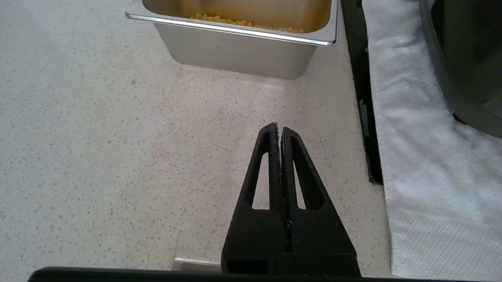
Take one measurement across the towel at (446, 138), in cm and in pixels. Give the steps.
Physical size ≈ 12.6 cm
Edge pixels: (378, 146), (488, 134)
Size in the image = sqrt((488 - 378)^2 + (146 - 134)^2) = 111 px
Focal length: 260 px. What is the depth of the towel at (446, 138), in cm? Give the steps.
Depth = focal length * physical size / size in the image = 260 * 12.6 / 111 = 29.5 cm
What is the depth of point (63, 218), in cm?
25.6
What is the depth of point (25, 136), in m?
0.297
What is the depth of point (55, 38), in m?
0.372
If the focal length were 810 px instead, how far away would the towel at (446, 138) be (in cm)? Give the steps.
Depth = focal length * physical size / size in the image = 810 * 12.6 / 111 = 91.9 cm
